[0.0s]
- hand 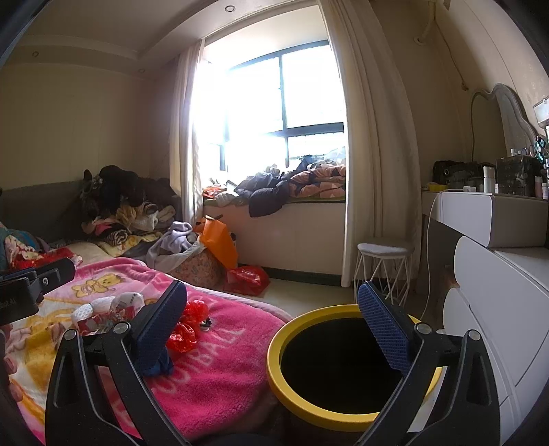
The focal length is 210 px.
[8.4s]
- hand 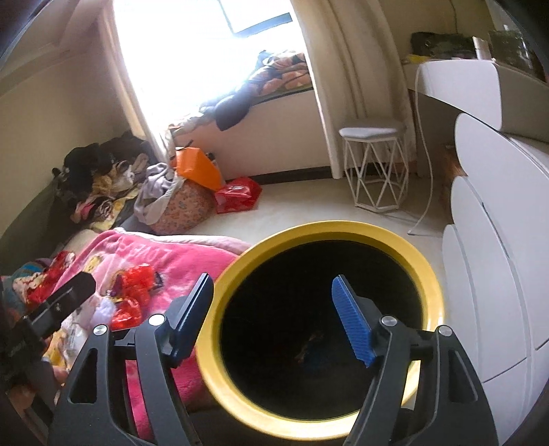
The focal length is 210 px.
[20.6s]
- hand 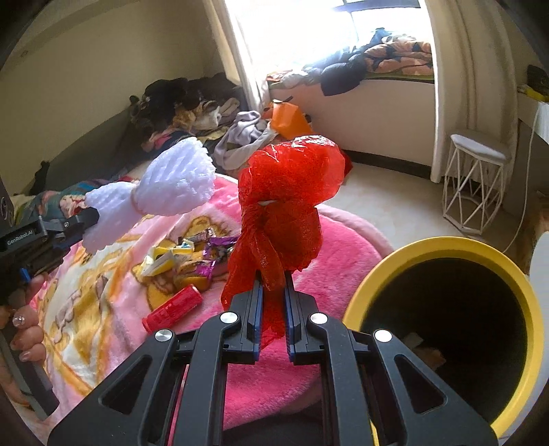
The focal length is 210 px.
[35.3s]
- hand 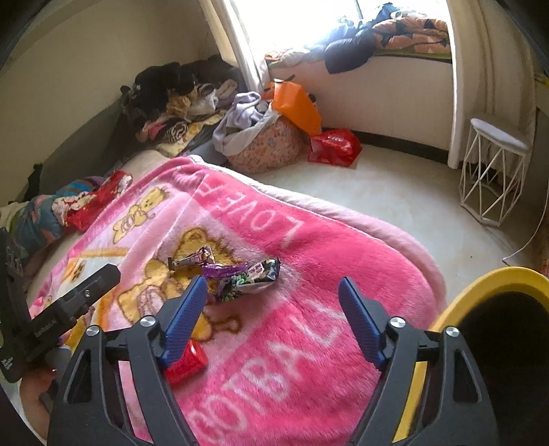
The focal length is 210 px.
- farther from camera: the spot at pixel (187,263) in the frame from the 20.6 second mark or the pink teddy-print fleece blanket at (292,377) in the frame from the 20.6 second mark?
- The spot at pixel (187,263) in the frame from the 20.6 second mark.
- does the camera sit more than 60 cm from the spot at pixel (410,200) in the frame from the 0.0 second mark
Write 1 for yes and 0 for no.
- 1
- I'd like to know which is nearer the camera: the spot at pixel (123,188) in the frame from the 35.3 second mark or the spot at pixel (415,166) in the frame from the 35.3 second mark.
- The spot at pixel (123,188) in the frame from the 35.3 second mark.
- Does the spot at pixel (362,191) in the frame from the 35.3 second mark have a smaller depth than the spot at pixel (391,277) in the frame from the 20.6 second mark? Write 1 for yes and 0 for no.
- 0
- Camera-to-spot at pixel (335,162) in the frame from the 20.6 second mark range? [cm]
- About 12.4 cm.
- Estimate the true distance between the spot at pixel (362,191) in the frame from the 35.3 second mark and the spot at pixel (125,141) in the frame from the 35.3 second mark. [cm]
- About 203.8 cm.
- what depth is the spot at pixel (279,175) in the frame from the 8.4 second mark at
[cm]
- About 161.0 cm.
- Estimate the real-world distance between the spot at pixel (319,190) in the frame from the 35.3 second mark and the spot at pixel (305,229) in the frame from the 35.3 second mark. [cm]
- About 91.7 cm.
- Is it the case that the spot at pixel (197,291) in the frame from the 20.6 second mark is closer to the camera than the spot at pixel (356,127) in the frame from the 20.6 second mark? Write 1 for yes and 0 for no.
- 1
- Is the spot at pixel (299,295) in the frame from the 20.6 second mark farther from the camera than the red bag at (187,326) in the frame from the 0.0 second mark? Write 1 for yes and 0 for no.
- 0
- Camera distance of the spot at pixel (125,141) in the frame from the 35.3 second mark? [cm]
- About 152.3 cm.
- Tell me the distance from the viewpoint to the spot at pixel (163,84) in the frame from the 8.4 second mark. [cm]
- About 156.0 cm.
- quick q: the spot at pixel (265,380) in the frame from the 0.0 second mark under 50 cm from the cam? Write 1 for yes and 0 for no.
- 1
